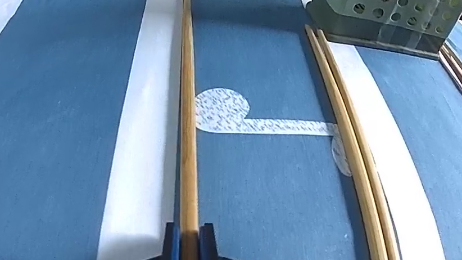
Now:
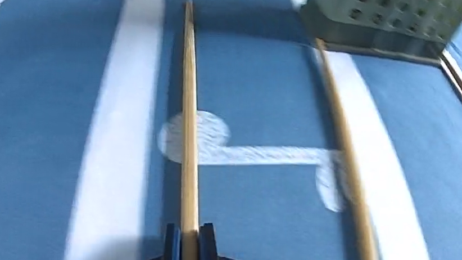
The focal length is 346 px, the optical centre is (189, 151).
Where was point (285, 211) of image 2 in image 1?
[304, 175]
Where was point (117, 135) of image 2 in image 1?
[148, 108]
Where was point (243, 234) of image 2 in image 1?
[266, 195]
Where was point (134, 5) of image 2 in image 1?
[156, 0]
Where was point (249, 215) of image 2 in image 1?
[272, 178]
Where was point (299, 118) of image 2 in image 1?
[312, 98]
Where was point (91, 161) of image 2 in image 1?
[125, 130]
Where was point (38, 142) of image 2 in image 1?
[73, 114]
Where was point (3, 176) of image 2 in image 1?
[39, 143]
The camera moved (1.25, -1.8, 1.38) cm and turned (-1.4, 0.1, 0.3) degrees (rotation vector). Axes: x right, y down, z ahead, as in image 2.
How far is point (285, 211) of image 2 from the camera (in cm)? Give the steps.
Same point in image 1: (304, 175)
Lens distortion: too large to triangulate
Depth: about 14.1 cm
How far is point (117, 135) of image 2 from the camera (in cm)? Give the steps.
Same point in image 1: (148, 108)
Lens distortion: small
Corrected for the turn = (148, 108) rotated by (1.4, -0.1, -0.3) degrees = (147, 100)
Disparity in y = 100 - 135 = -35 px
Pixels from centre = 100 - 151 = -51 px
Depth = (focal length * move down - pixels from centre * move ahead) / disparity = (346 * (-1.8) - (-51) * 1.38) / (-35) = (-622.8 - (-70.38)) / (-35) = -552.42 / (-35) = 15.8 cm
